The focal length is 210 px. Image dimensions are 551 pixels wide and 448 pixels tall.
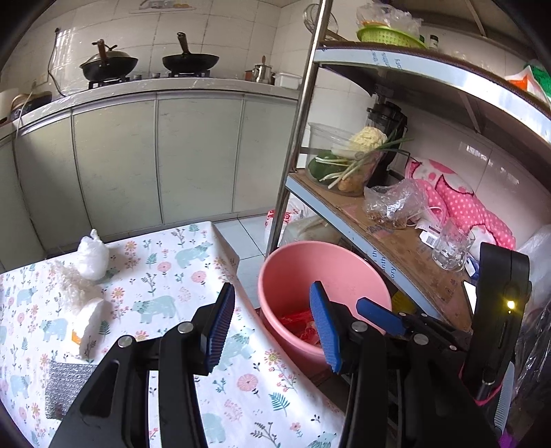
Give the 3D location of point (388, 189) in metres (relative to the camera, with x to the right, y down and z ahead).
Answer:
(0.291, -0.116, 0.476)

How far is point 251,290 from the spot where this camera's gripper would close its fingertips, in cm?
80.1

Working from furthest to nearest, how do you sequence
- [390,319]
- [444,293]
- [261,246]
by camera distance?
[261,246] > [444,293] > [390,319]

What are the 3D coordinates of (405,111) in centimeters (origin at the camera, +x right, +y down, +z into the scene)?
(48.0, -44.9, 56.7)

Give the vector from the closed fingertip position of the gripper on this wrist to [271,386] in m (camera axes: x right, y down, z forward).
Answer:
(-0.002, 0.132, 0.059)

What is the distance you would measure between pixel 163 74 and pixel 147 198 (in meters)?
0.841

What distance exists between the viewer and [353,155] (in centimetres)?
46.1

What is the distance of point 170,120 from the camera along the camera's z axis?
2.375 ft

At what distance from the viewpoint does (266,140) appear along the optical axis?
39.91 inches

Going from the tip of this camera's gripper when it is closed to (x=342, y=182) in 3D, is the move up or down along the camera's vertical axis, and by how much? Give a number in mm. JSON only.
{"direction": "up", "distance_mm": 169}

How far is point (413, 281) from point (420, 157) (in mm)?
463

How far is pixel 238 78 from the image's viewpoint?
3.826 feet

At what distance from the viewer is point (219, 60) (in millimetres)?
1034

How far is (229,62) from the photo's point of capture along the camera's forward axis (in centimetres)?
107.0

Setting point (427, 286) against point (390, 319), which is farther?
point (427, 286)

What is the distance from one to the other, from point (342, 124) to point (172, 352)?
103.0 cm

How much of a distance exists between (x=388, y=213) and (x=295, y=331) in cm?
31.4

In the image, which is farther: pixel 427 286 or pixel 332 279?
pixel 332 279

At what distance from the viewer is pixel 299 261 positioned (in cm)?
39.9

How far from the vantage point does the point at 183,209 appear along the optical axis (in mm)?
1022

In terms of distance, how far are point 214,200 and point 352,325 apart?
1.093 metres

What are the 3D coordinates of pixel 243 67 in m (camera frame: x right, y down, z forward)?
(-0.211, -1.163, 1.136)

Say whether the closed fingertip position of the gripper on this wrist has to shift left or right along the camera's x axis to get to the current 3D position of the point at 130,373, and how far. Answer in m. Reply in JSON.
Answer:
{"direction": "left", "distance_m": 0.048}

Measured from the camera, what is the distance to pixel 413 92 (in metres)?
0.505

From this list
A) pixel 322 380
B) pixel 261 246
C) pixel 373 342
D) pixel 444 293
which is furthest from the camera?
pixel 261 246

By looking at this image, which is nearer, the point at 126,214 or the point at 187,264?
the point at 187,264

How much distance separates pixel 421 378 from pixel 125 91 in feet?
3.266
